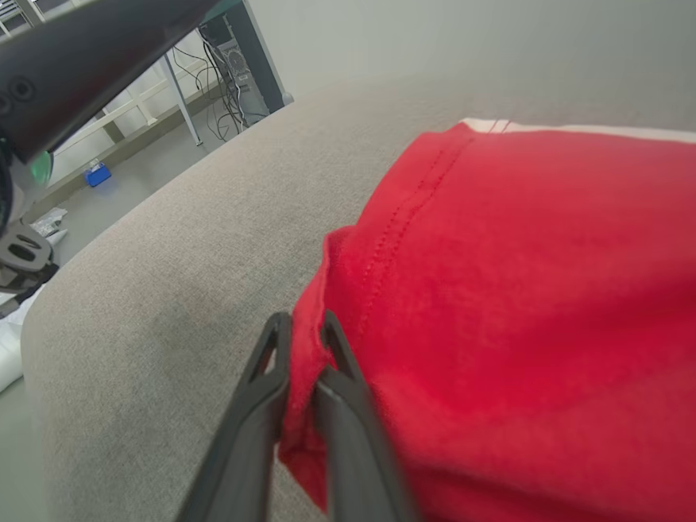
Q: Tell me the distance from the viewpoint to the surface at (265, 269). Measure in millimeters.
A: 238 mm
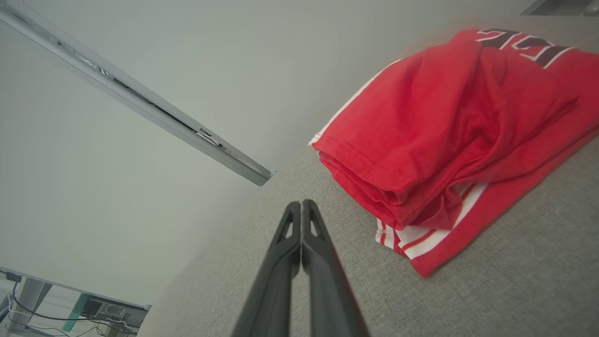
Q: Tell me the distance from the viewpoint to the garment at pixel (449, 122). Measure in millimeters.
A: 148 mm
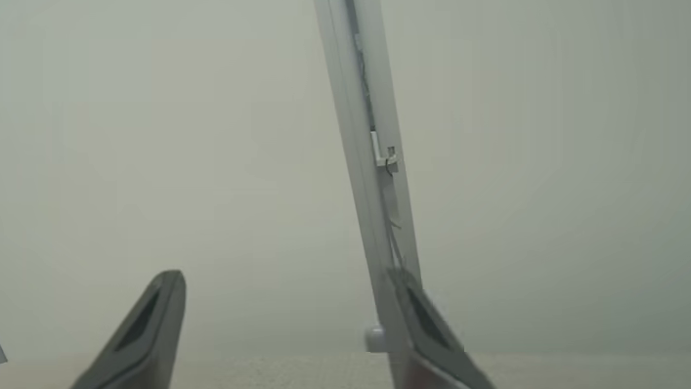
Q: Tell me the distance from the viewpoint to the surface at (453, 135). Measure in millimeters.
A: 630 mm
